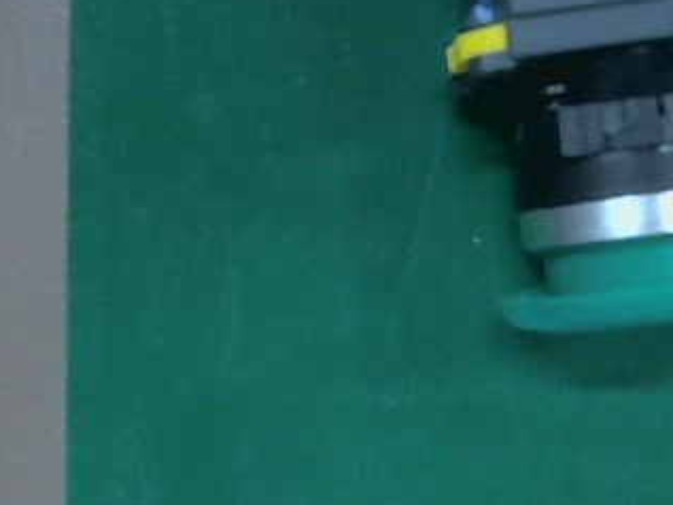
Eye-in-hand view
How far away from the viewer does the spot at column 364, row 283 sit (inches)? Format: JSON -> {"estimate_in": 6.1}
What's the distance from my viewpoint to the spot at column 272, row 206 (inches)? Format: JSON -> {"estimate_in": 6.1}
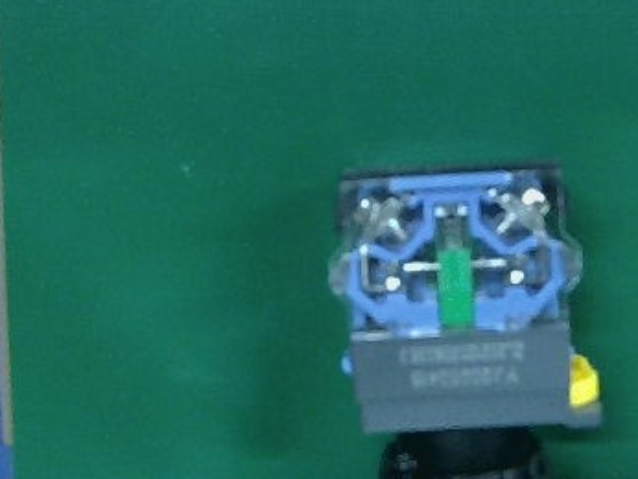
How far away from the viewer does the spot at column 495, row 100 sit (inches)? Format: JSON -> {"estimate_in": 5.6}
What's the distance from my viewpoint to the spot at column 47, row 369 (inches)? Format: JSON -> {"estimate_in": 6.3}
